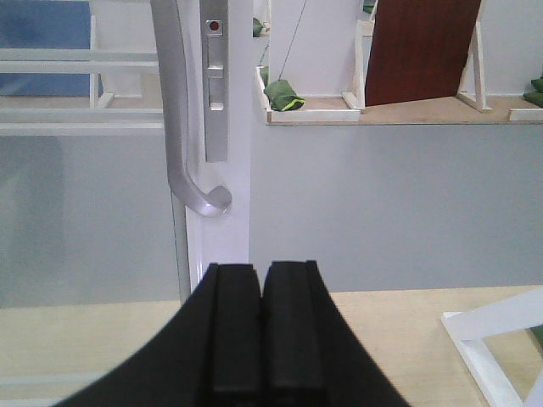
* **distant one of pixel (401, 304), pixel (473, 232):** pixel (473, 232)
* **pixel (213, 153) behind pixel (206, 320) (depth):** 0.4 m
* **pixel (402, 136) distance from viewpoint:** 2.6 m
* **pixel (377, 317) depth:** 1.3 m
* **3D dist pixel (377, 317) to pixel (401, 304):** 0.1 m
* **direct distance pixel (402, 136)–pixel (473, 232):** 1.0 m
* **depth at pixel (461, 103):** 3.1 m
